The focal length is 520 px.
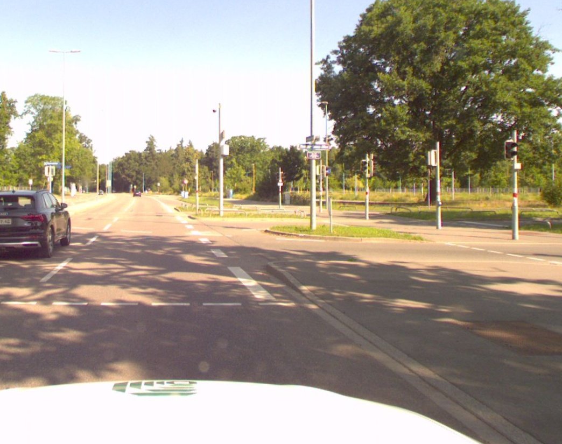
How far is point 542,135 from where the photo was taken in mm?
50101

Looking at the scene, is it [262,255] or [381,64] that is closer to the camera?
[262,255]

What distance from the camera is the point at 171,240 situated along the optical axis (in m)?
15.5

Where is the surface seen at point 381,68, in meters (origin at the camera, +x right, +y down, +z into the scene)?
(9.07, -14.94, 54.44)

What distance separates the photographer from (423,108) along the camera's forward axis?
160 feet

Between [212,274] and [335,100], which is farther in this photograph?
[335,100]

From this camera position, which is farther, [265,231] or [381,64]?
[381,64]

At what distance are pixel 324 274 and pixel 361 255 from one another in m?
4.09

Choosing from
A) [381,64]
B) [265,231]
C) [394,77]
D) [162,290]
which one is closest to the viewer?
[162,290]

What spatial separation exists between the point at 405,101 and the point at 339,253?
143 feet

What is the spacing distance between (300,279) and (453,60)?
39928 mm

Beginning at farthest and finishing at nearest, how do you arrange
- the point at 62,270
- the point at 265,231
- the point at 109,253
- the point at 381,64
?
the point at 381,64 > the point at 265,231 > the point at 109,253 > the point at 62,270

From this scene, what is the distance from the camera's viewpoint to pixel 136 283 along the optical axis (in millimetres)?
8209

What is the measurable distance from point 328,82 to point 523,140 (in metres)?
16.5

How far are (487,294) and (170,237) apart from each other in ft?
34.3

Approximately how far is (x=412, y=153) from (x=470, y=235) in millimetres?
27655

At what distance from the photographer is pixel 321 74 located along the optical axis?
2078 inches

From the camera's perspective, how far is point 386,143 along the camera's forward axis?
5695 centimetres

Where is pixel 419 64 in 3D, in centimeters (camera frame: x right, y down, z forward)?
(1028, -1251, 4486)

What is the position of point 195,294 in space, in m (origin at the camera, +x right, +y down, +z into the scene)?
(-1.31, 1.04, 7.67)

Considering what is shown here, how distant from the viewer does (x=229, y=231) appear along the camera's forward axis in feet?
62.4

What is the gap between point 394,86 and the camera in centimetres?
4578

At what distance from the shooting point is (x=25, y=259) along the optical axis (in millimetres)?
10011
